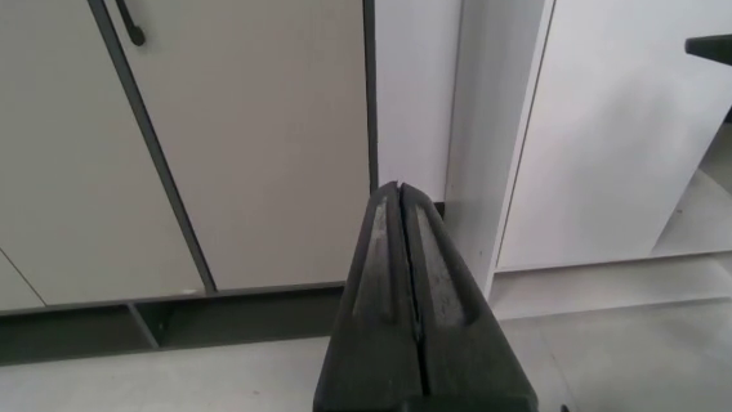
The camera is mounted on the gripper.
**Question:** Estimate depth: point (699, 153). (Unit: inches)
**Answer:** Estimated at 24.1 in.

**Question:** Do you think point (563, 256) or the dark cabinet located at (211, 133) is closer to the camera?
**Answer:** The dark cabinet located at (211, 133) is closer.

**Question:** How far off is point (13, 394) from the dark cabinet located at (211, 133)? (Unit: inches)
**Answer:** Roughly 24.0 in.

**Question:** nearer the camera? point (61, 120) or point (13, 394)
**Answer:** Point (61, 120) is in front.

